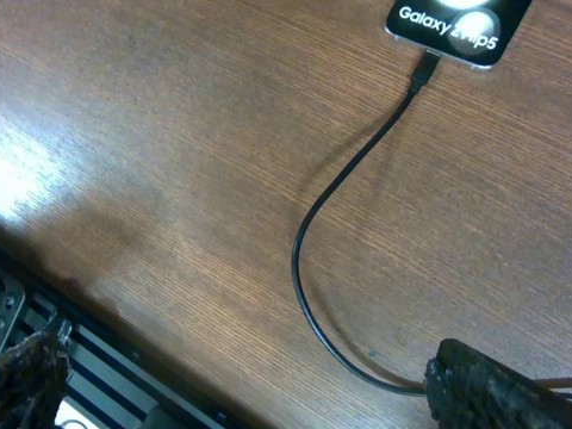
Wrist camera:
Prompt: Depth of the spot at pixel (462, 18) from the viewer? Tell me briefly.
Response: 9.6 inches.

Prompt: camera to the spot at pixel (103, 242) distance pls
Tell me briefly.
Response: That's 11.4 inches.

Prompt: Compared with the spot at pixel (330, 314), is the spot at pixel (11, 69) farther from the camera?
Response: Yes.

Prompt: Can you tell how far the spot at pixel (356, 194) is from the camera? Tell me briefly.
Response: Estimated at 10.1 inches.

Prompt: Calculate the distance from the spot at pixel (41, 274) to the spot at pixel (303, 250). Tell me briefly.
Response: About 8.5 inches apart.

